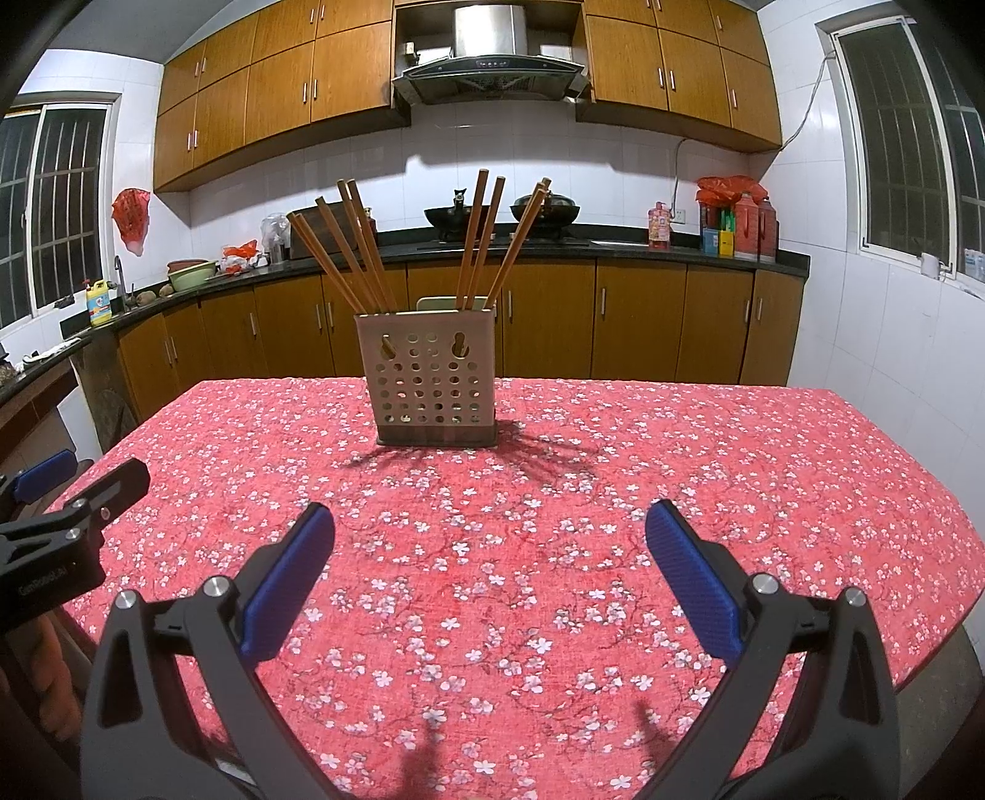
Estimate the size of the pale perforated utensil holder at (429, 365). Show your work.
True span ≈ 12.8 cm
Edge pixels: (366, 379), (493, 378)
Span in the image = √((493 - 366)² + (379 - 378)²) = 127 px
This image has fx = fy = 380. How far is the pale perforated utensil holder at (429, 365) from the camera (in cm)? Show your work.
Distance = focal length · true span / span in the image = 380 · 12.8 / 127 = 38.3 cm
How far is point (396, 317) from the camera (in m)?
0.333
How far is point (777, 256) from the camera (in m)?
1.545
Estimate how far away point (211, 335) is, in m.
1.527
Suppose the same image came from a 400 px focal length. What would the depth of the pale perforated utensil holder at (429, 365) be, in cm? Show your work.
Distance = focal length · true span / span in the image = 400 · 12.8 / 127 = 40.3 cm
